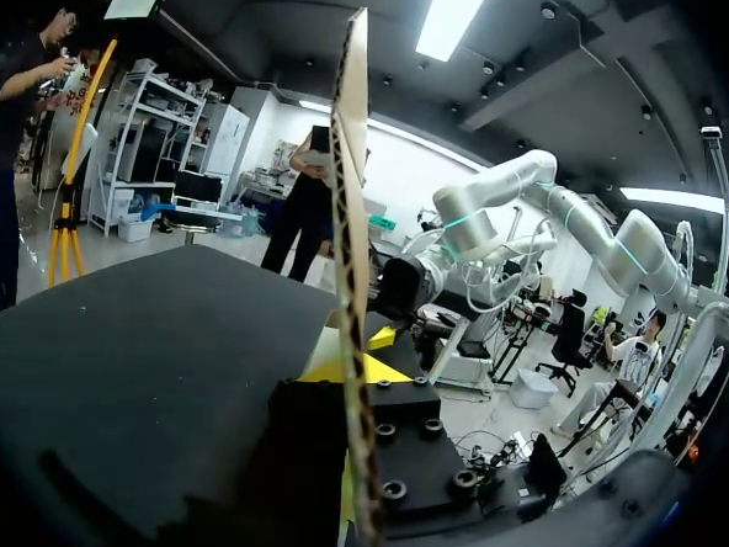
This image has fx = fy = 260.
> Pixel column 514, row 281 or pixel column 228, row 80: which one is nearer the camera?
pixel column 514, row 281
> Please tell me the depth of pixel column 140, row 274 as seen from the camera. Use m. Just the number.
0.39
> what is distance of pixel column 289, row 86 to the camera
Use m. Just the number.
3.72
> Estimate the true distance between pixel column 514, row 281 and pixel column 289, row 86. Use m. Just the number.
4.71
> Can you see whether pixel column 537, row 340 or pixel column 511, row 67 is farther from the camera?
pixel column 537, row 340
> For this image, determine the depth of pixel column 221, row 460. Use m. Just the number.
0.18
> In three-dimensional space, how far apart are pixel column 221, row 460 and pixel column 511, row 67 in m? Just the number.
3.64
